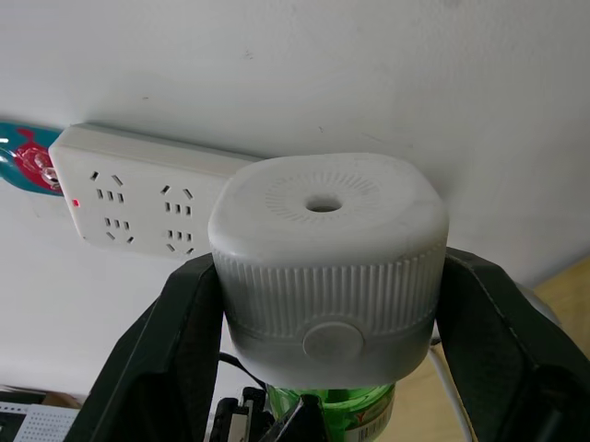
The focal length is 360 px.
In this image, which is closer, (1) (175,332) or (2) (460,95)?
(1) (175,332)

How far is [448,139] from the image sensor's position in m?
0.202

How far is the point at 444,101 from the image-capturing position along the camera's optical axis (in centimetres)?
18.4

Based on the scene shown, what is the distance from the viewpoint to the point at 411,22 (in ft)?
0.508

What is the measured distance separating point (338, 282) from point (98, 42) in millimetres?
183

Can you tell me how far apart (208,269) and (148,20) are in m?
0.142

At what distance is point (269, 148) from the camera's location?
22.3 cm

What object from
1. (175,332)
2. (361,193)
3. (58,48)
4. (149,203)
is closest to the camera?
(175,332)

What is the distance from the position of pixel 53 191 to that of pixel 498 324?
0.924 ft

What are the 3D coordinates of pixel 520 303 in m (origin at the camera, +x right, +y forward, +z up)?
(0.042, 0.067, -0.016)

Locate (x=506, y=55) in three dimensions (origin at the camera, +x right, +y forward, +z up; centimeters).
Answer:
(9.6, 16.1, 7.4)

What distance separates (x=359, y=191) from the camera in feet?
0.304

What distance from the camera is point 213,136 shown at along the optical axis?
22.1 cm

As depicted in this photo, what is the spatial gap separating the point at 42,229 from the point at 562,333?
37.7 centimetres

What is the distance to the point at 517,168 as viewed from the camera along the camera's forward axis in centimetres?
21.2

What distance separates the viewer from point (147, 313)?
7.0 centimetres

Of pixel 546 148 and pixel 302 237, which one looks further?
pixel 546 148

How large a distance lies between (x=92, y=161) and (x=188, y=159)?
0.056 m

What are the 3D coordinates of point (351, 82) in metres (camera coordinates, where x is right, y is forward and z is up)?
(0.029, 0.182, 0.070)

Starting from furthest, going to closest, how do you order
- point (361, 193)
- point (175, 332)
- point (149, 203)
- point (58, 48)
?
point (149, 203) → point (58, 48) → point (361, 193) → point (175, 332)

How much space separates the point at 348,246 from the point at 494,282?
3.1cm

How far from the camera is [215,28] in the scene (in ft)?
0.549

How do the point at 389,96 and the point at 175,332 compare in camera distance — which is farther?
the point at 389,96
